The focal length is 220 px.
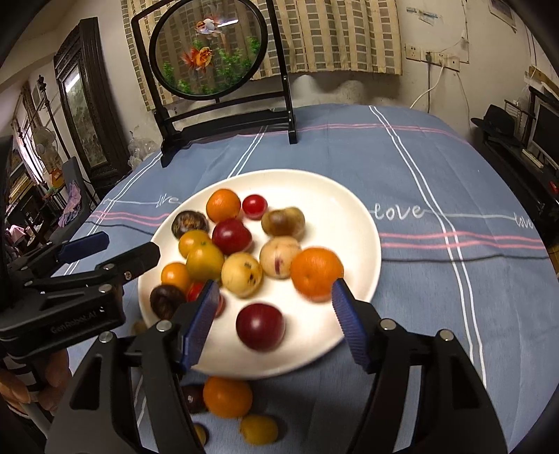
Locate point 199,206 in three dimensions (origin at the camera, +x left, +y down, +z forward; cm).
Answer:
(10.8, -3.0, 28.5)

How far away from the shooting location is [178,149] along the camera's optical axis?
1.814 feet

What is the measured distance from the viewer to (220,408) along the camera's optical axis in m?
0.107

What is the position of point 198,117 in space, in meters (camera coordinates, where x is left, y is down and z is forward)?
(0.479, -0.677, 1.129)

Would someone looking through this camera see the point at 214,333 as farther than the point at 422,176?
No

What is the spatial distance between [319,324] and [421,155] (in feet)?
1.126

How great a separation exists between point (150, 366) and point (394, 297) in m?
0.192

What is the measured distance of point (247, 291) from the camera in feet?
0.590

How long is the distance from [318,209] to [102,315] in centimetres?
23.6

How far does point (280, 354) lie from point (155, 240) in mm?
199

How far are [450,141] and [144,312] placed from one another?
600 millimetres

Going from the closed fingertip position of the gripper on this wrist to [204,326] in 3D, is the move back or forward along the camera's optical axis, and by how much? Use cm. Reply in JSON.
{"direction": "back", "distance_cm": 4.1}

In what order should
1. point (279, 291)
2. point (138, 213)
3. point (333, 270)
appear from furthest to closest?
point (138, 213), point (279, 291), point (333, 270)

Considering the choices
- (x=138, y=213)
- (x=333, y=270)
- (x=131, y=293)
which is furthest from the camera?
(x=138, y=213)

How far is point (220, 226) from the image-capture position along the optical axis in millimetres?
216

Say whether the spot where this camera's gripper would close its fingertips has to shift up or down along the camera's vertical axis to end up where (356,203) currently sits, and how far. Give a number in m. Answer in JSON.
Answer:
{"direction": "up", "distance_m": 0.063}

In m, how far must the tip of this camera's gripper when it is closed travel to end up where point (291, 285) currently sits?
0.072

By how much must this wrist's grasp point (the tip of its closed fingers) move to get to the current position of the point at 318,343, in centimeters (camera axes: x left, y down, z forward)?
(-2.9, 4.6, 0.7)

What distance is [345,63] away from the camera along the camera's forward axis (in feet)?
2.455

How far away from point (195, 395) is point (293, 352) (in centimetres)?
8.6

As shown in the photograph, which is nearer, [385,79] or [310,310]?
[310,310]

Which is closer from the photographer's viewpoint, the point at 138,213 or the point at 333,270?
the point at 333,270

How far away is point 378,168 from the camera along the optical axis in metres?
0.305

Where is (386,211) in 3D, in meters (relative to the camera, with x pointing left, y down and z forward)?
(-0.137, -0.021, 0.242)

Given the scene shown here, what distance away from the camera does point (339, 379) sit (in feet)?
0.430

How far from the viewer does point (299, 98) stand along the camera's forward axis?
96.9cm

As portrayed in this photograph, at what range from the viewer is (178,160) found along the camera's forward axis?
47.9 centimetres
